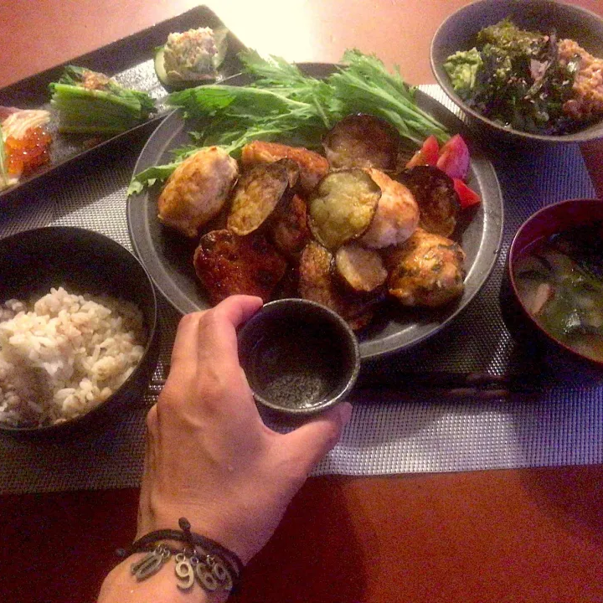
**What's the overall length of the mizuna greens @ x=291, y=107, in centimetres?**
approximately 21.0 centimetres

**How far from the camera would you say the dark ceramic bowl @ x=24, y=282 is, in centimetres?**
approximately 41.6 centimetres

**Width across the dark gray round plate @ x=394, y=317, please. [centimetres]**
approximately 23.5 centimetres

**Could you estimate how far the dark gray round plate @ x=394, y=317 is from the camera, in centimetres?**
approximately 39.6 centimetres

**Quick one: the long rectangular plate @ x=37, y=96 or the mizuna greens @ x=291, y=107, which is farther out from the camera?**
the long rectangular plate

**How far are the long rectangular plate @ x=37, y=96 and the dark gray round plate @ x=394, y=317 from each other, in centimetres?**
approximately 36.4 centimetres

